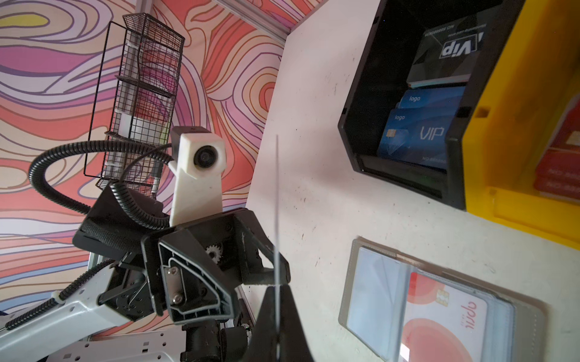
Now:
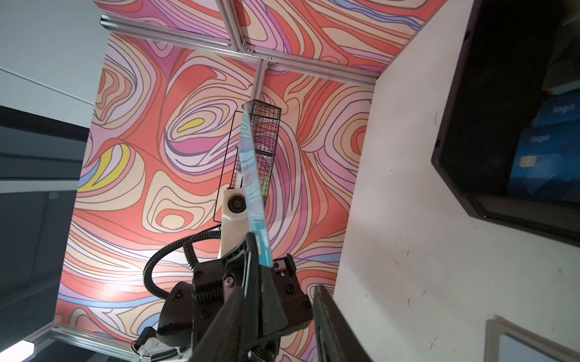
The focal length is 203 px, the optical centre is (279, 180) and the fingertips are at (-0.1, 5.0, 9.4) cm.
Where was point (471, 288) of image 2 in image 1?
[346, 221]
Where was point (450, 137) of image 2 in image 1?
[352, 107]
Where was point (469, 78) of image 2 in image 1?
[372, 60]
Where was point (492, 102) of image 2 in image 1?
[380, 84]
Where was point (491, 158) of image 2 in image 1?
[372, 128]
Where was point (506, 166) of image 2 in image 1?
[379, 135]
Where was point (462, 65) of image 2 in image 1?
[369, 46]
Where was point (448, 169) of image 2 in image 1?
[347, 133]
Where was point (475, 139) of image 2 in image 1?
[367, 112]
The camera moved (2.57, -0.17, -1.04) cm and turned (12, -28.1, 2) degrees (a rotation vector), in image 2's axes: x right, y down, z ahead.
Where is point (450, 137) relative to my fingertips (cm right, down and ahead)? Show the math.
Match in image 1: (352, 107)
Lens distortion: small
Corrected for the turn = (352, 107) rotated by (-12, 28.1, -2) degrees = (489, 130)
Disparity in x = 489 - 450 = 39 px
Pixels from centre = 489 - 279 = 210 px
Depth = (focal length * move right - pixels from centre * move ahead) / disparity = (203 * 2.57 - 210 * (-1.04)) / 39 = (521.71 - (-218.4)) / 39 = 740.11 / 39 = 19.0 cm
Right of the camera ~ 16.1 cm
Down from the camera ~ -3.8 cm
Offset = (right, down, depth) - fingertips = (16.1, -3.8, 19.0) - (-0.1, 5.0, 9.4) = (16.2, -8.8, 9.6) cm
Between the fingers? no
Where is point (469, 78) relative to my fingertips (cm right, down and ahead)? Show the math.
Match in image 1: (372, 60)
Lens distortion: small
Corrected for the turn = (372, 60) rotated by (-12, 28.1, -2) degrees = (512, 68)
Disparity in x = 512 - 469 = 43 px
Pixels from centre = 512 - 279 = 233 px
Depth = (focal length * move right - pixels from centre * move ahead) / disparity = (203 * 2.57 - 233 * (-1.04)) / 43 = (521.71 - (-242.32)) / 43 = 764.03 / 43 = 17.8 cm
Right of the camera ~ 16.8 cm
Down from the camera ~ -8.4 cm
Offset = (right, down, depth) - fingertips = (16.8, -8.4, 17.8) - (-0.1, 5.0, 9.4) = (16.9, -13.4, 8.4) cm
Between the fingers? no
